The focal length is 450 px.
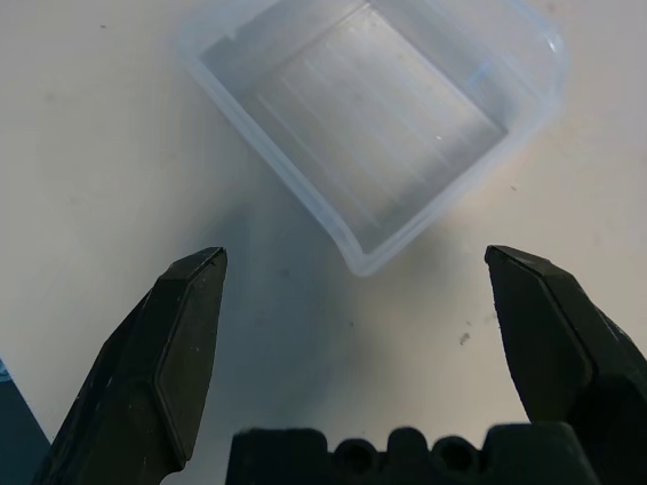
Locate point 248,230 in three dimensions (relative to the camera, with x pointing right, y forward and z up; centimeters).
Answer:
(-3.2, 18.9, 0.5)

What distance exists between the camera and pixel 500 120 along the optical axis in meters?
0.198

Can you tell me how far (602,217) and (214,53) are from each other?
189 mm

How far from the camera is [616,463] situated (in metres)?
0.077

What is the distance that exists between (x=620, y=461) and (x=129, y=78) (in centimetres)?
23.1

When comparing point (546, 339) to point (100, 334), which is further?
point (100, 334)

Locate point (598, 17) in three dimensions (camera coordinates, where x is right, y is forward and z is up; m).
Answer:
(0.130, 0.211, 0.107)

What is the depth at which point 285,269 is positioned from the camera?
0.184 meters

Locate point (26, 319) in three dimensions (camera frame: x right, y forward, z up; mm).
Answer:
(-121, 181, -31)

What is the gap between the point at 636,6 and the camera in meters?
0.211

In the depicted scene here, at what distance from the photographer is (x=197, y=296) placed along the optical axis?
10.1 cm

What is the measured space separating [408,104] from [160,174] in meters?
0.115

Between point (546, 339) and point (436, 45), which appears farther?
point (436, 45)

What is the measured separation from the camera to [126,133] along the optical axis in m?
0.206

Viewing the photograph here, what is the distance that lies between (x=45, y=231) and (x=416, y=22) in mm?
195

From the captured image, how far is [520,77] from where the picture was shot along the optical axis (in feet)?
0.664

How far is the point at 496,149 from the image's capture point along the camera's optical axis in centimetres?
19.3

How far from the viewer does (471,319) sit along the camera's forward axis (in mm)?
174

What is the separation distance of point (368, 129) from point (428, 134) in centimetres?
2.6

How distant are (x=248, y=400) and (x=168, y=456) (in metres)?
0.087

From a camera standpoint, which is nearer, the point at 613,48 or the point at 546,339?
the point at 546,339
